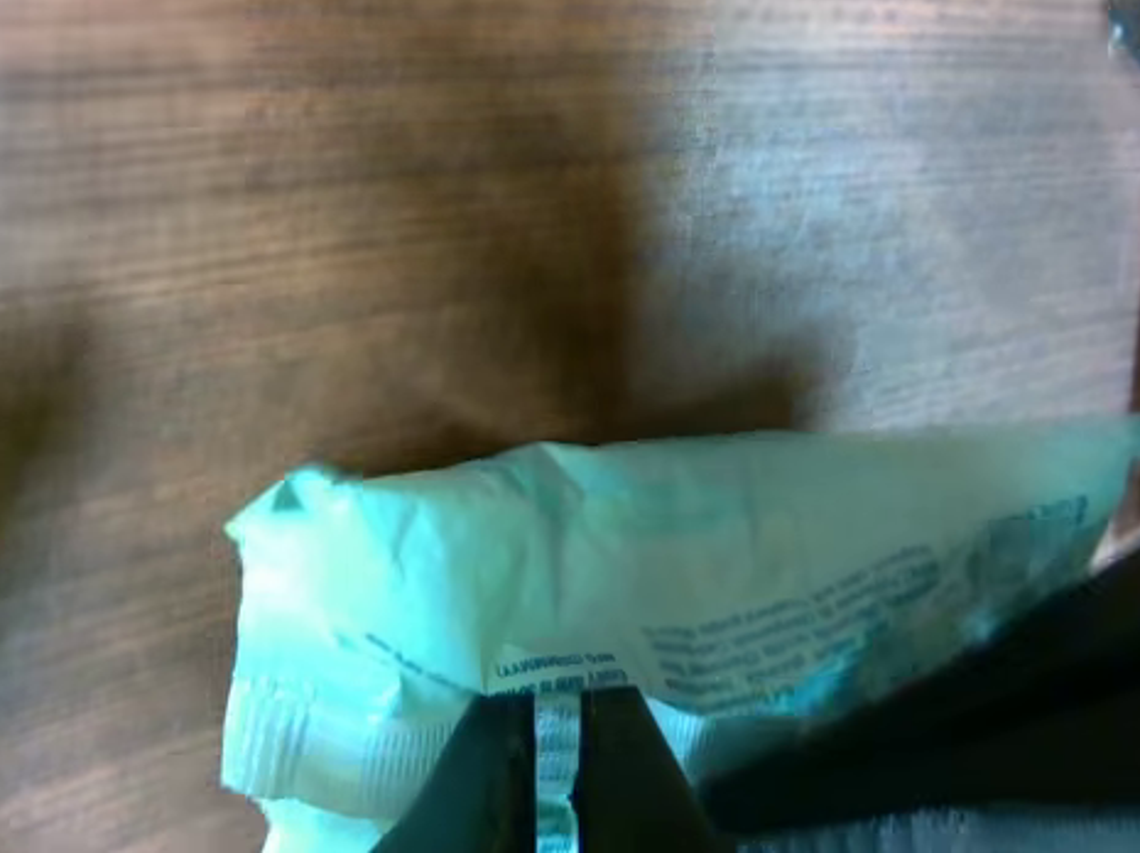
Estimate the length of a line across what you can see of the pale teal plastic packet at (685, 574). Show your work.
Real size ≈ 4.3 cm
Opposite edges: (672, 443), (707, 772)
Size in the image = sqrt((707 - 672)^2 + (772 - 443)^2) = 331 px
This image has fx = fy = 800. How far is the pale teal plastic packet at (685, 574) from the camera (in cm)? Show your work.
Distance from the camera = focal length * real size / size in the image = 800 * 4.3 / 331 = 10.4 cm
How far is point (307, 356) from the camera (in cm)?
9.7
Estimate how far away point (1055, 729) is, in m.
0.08
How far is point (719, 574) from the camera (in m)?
0.10
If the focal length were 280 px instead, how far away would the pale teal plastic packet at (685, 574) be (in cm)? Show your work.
Distance from the camera = focal length * real size / size in the image = 280 * 4.3 / 331 = 3.6 cm
